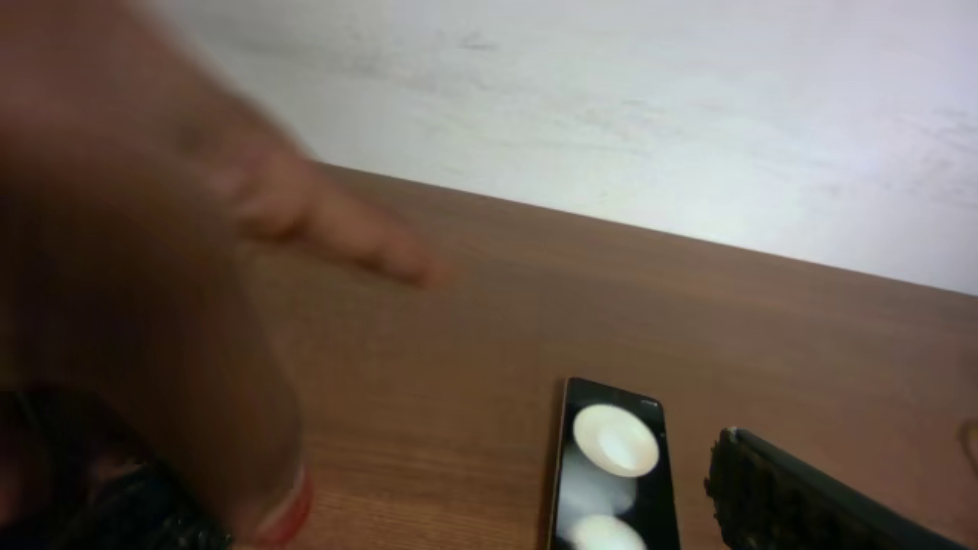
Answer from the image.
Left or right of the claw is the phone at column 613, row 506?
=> Right
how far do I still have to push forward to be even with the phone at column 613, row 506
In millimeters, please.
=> 125 millimeters
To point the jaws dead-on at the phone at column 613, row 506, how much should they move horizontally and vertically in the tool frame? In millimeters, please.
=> Right by 71 millimeters; down by 170 millimeters
